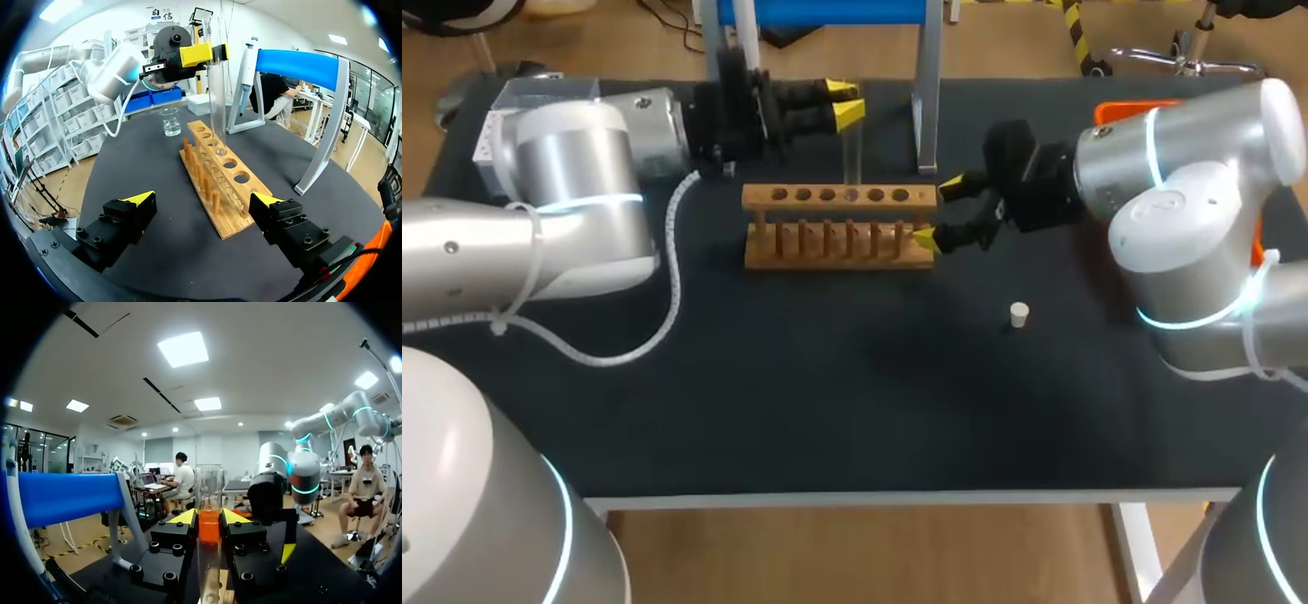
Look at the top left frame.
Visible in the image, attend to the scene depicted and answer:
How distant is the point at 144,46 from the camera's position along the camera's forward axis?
121.3 cm

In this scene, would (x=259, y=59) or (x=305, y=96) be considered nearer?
(x=259, y=59)

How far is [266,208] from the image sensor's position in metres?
0.077

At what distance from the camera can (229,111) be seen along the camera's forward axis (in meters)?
0.590

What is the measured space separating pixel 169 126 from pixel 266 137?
1.031ft

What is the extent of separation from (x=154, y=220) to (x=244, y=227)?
152 millimetres

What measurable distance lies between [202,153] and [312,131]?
1.819m

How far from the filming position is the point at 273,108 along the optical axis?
139.8 cm

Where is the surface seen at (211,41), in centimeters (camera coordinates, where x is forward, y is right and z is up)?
(11.1, 0.9, 11.4)

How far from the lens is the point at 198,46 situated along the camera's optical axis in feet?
0.372

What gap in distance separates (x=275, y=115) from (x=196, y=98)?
134.7 cm

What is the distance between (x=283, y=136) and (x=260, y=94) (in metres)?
0.160

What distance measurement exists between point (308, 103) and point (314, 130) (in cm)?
205.6

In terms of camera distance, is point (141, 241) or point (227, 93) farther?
point (227, 93)

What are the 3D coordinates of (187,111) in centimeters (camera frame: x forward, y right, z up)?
(62.9, -7.5, 17.1)

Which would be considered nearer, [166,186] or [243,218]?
[243,218]

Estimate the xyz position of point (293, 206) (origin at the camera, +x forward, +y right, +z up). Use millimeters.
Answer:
(64, 57, -38)

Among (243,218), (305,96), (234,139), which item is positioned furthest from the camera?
(305,96)

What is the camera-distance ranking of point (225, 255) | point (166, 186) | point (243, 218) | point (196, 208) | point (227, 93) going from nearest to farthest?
point (225, 255) → point (243, 218) → point (196, 208) → point (166, 186) → point (227, 93)

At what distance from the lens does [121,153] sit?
14.94 inches

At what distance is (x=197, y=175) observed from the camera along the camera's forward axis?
257 millimetres

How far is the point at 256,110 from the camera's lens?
1525 millimetres

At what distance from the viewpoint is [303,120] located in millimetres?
2262
